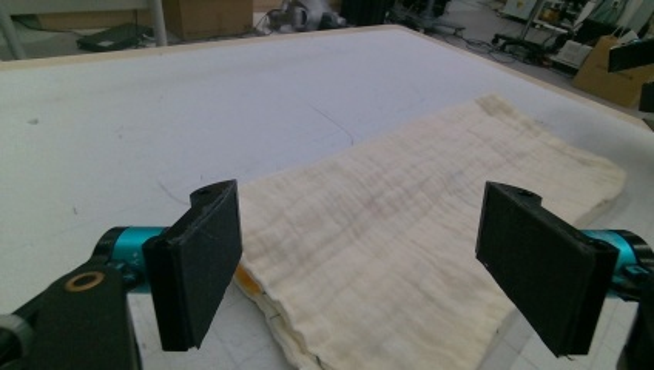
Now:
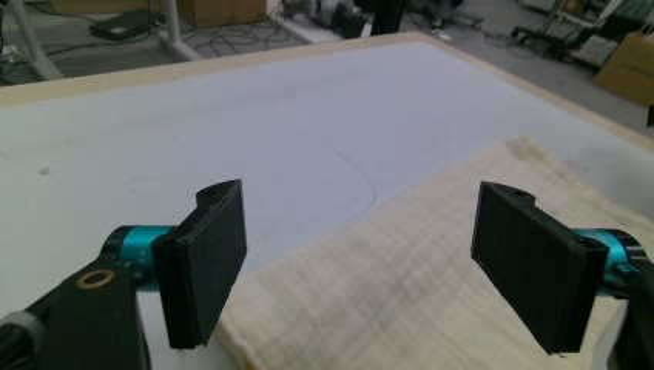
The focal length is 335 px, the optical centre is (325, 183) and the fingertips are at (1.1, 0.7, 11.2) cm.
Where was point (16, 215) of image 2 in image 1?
[6, 153]
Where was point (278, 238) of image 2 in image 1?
[260, 171]
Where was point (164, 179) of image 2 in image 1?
[151, 129]
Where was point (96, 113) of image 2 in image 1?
[84, 79]
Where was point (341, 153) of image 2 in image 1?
[320, 110]
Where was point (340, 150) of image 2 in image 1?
[319, 108]
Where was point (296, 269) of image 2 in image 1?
[274, 182]
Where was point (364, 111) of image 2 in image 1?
[344, 81]
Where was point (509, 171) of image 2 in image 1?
[479, 123]
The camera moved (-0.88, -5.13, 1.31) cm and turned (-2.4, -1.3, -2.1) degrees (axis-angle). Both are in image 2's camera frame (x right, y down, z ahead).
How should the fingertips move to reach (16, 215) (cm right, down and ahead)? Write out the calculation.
Same point in image 1: (6, 153)
Lens distortion: small
Corrected for the turn = (6, 153) rotated by (2.4, 1.3, 2.1) degrees = (20, 128)
Disparity in y = 128 - 215 = -87 px
Pixels from centre = 128 - 183 = -55 px
Depth = (focal length × move down - pixels from centre × move ahead) / disparity = (335 × (-5.13) - (-55) × 1.31) / (-87) = (-1718.55 - (-72.05)) / (-87) = -1646.5 / (-87) = 18.9 cm
Right of the camera ≈ -17.6 cm
Down from the camera ≈ 1.8 cm
Offset = (right, down, depth) - fingertips = (-17.6, 1.8, 18.9) - (1.1, 0.7, 11.2) = (-18.7, 1.1, 7.7) cm
If I closed now, would that point be between the fingertips? no
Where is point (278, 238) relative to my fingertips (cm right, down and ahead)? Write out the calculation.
Same point in image 1: (260, 171)
Lens distortion: small
Corrected for the turn = (260, 171) rotated by (2.4, 1.3, 2.1) degrees = (268, 155)
Disparity in y = 155 - 238 = -83 px
Pixels from centre = 155 - 183 = -28 px
Depth = (focal length × move down - pixels from centre × move ahead) / disparity = (335 × (-5.13) - (-28) × 1.31) / (-83) = (-1718.55 - (-36.68)) / (-83) = -1681.87 / (-83) = 20.3 cm
Right of the camera = (x - centre x) × depth / focal length = (278 - 325) × 20.3 / 335 = -2.8 cm
Down from the camera = (y - centre y) × depth / focal length = (238 - 183) × 20.3 / 335 = 3.3 cm
Offset = (right, down, depth) - fingertips = (-2.8, 3.3, 20.3) - (1.1, 0.7, 11.2) = (-3.9, 2.6, 9.1) cm
If I closed now, would that point be between the fingertips? no
